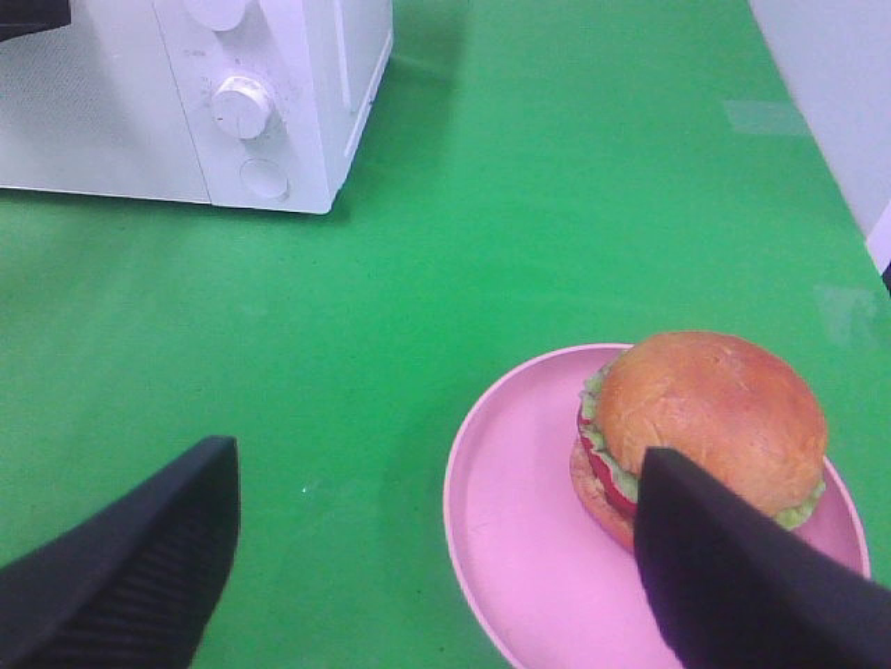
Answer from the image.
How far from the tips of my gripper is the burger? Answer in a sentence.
It measures 239 millimetres.
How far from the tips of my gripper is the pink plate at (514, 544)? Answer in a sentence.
It measures 280 millimetres.
